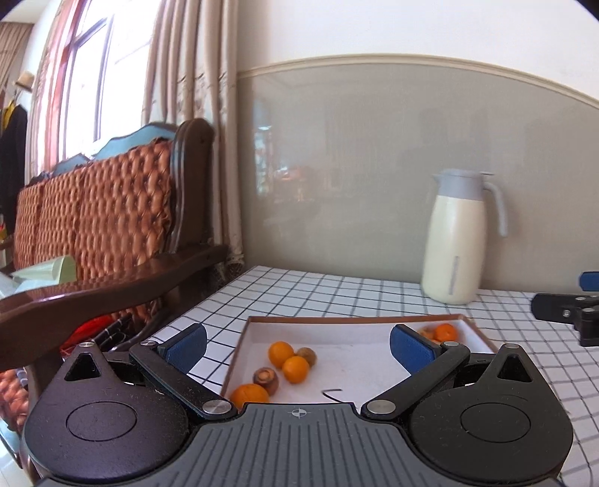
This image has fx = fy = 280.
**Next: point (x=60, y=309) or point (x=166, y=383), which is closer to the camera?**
It looks like point (x=166, y=383) is nearer.

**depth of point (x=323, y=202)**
690 mm or so.

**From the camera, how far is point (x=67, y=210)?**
780 mm.

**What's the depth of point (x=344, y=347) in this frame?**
Maybe 386 mm.

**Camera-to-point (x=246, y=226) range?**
The depth is 779 mm.

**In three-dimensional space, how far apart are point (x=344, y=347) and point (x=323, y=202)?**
That's roughly 406 mm.

